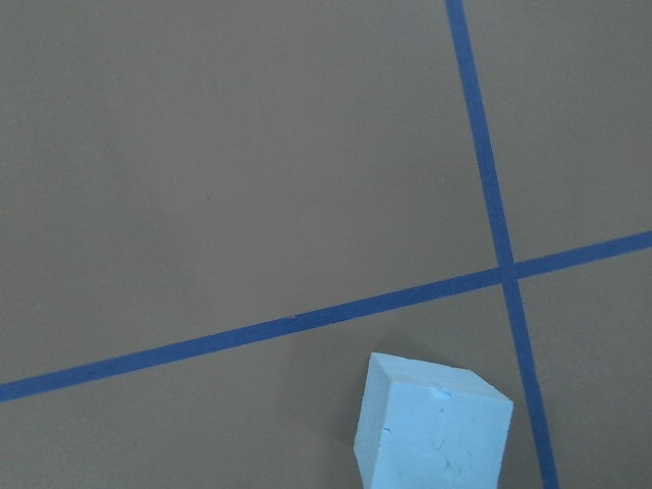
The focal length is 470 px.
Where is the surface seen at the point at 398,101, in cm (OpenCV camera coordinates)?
(4.3, -8.6, 28.0)

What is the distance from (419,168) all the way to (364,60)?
0.071 meters

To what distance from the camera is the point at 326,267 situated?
281mm

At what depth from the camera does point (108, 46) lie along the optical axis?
26.5cm

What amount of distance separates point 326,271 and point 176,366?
0.339 feet

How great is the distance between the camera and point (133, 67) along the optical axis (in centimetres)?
26.7

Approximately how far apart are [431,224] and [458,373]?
0.088 m

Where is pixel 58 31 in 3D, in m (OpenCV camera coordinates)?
(-0.149, -0.120, 0.263)

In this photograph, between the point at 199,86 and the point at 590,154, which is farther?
the point at 590,154

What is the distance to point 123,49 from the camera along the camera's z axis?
266mm

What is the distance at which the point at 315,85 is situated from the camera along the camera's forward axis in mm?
276

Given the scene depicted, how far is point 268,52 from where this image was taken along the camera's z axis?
273 mm

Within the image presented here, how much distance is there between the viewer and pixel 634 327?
298mm

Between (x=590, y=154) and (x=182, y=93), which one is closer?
(x=182, y=93)

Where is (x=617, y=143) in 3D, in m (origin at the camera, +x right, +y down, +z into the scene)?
(0.181, -0.064, 0.293)

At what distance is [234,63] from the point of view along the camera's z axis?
0.272m

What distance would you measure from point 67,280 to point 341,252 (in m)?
0.158

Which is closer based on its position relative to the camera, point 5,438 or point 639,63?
point 5,438

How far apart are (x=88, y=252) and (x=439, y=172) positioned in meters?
0.210

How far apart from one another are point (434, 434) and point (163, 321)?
161 millimetres

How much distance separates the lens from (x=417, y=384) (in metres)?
0.230
